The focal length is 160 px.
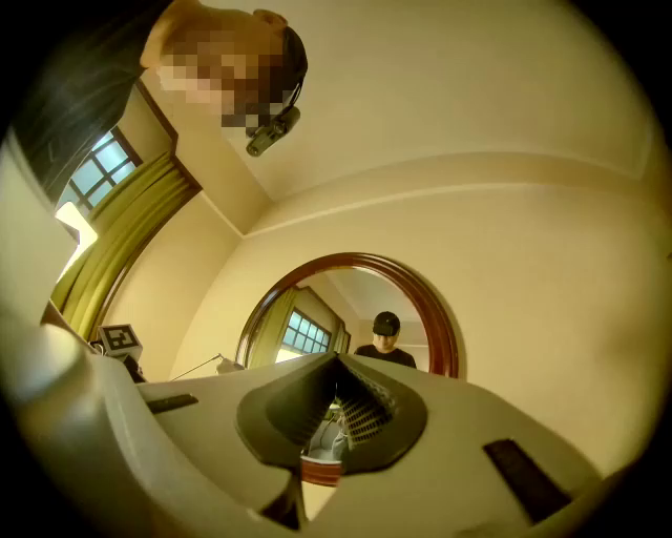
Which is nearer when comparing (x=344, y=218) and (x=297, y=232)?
(x=344, y=218)

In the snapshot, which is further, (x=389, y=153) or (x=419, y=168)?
(x=389, y=153)

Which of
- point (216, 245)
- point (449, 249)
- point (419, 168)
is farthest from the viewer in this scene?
point (216, 245)

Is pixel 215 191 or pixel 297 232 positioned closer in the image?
pixel 297 232

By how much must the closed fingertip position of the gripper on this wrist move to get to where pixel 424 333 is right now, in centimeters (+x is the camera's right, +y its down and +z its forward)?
(23.6, 11.0, 27.0)

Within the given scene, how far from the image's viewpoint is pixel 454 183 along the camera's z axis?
0.625 m

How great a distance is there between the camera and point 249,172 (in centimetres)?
123.3

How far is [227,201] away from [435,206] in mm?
1511

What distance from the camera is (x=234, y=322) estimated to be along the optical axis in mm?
716

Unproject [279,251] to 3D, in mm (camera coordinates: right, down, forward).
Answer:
(-345, -121, 892)

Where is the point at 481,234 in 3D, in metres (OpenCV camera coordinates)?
(0.526, -0.138, 0.458)

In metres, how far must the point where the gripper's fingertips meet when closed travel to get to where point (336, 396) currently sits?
0.039

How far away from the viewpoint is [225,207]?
44.35 inches

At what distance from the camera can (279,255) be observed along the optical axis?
2.849 ft

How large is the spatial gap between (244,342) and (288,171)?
1307mm

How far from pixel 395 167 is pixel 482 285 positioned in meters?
0.931

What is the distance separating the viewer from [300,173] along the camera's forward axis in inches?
46.48

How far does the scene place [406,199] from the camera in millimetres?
709

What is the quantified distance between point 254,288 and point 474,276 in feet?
3.165

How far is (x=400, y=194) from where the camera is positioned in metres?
0.741

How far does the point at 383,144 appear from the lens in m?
0.851

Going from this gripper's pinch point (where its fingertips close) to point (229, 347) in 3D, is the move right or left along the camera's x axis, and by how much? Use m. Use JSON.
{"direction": "left", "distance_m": 0.518}

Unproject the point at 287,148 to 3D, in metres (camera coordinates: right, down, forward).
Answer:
(-0.400, -0.963, 1.016)

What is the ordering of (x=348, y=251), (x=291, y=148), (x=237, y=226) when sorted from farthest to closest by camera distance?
(x=237, y=226) > (x=291, y=148) > (x=348, y=251)

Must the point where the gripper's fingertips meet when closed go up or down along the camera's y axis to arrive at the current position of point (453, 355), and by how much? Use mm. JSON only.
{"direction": "down", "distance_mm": 149}

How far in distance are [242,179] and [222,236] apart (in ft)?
1.843

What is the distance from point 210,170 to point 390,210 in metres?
1.412
